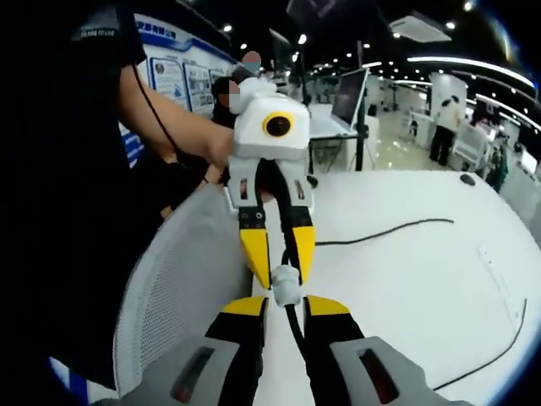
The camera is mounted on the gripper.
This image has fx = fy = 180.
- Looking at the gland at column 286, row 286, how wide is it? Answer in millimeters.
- 20 mm
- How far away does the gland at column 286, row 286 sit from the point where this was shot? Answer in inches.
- 4.6 in
